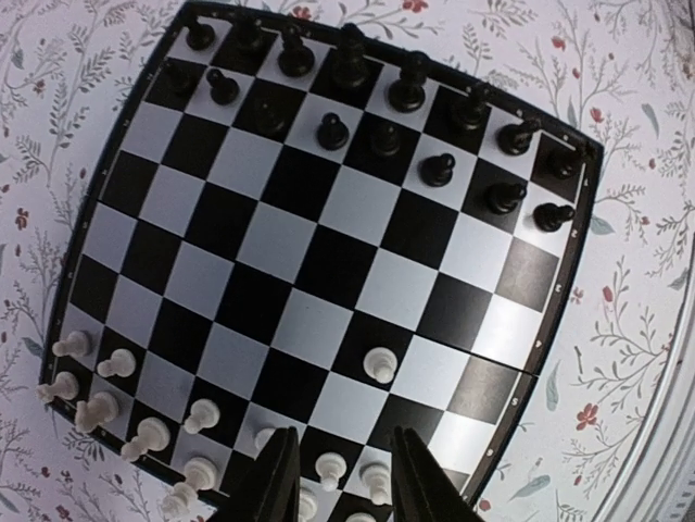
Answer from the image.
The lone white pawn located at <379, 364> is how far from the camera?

about 16.6 cm

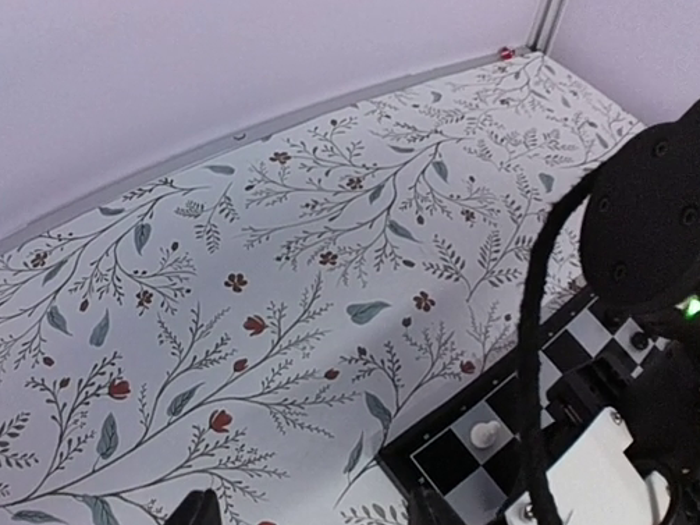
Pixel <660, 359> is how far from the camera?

about 17.1 cm

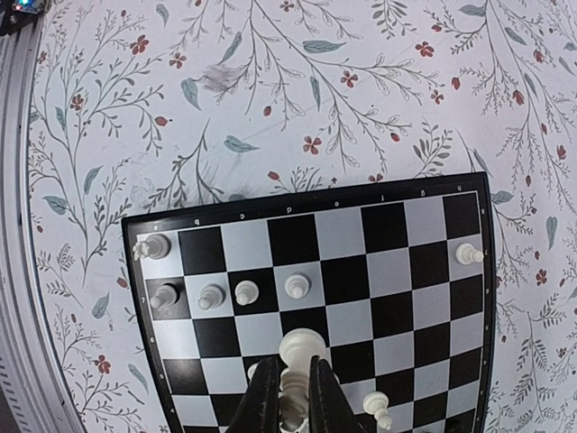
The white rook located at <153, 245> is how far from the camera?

about 19.3 cm

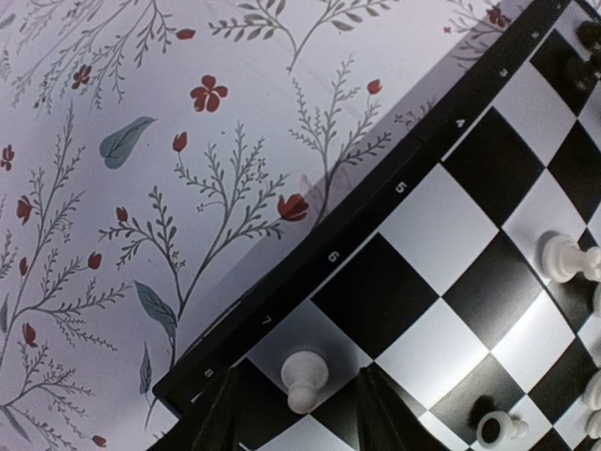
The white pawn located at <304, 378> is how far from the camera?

about 8.9 cm

